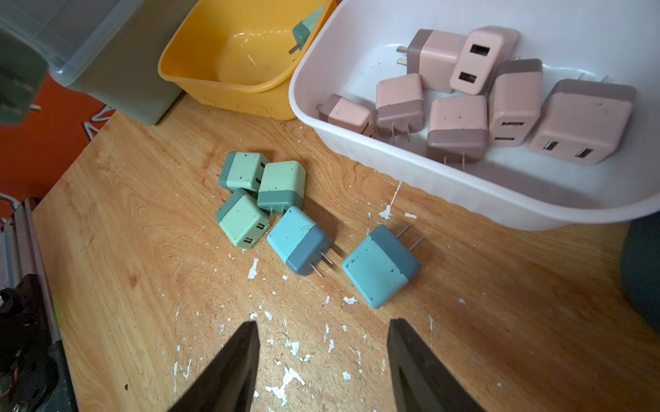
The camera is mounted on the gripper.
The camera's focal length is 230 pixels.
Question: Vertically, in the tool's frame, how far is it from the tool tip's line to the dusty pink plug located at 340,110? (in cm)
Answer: up by 6.3 cm

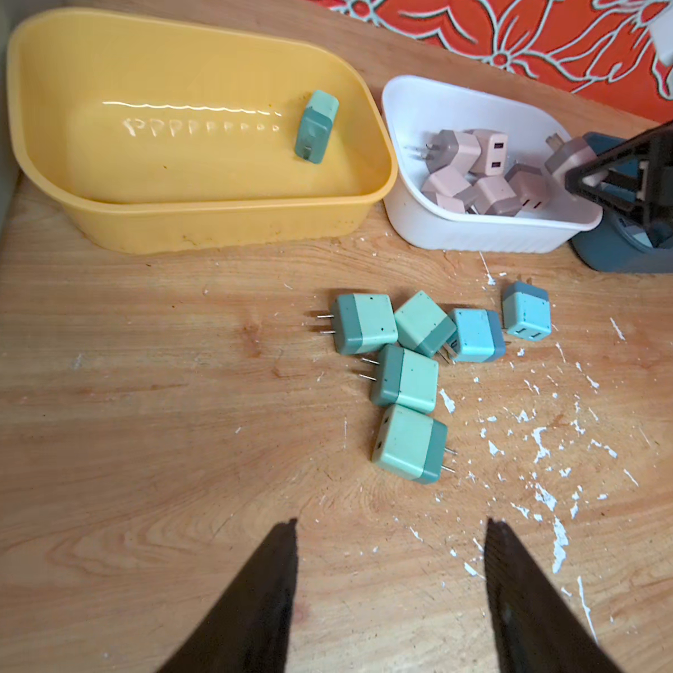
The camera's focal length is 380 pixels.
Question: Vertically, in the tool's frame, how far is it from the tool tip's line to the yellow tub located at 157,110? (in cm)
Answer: up by 9.6 cm

